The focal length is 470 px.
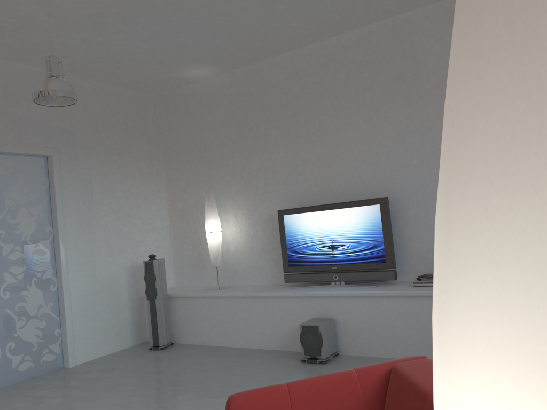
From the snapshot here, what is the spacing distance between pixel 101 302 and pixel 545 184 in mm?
6224

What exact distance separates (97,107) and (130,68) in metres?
0.74

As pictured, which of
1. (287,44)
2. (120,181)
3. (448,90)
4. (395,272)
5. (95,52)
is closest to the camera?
(448,90)

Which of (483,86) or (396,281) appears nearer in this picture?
(483,86)

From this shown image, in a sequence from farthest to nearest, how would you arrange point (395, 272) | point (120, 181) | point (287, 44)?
point (120, 181), point (287, 44), point (395, 272)

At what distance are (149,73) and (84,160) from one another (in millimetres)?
1388

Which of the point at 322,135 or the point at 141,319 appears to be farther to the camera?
the point at 141,319

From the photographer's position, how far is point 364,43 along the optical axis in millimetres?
5304

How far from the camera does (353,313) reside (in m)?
4.78

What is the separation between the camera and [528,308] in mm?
261

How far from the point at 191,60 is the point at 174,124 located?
4.44 feet

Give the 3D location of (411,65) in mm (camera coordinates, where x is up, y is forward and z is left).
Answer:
(1475, 5022, -1458)

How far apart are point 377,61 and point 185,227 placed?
11.4ft

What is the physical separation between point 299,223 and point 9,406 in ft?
11.0

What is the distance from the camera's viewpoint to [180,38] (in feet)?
16.8

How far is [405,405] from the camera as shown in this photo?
1.80 m

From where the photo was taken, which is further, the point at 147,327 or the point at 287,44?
the point at 147,327

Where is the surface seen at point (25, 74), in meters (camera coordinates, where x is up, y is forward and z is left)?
(1.49, 5.40, 2.83)

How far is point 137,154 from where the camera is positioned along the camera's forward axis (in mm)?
6648

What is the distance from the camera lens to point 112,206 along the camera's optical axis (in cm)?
619

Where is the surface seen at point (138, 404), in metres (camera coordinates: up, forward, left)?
(-1.68, 4.00, 1.14)

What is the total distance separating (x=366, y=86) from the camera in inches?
209

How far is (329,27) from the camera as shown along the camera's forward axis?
17.1 feet
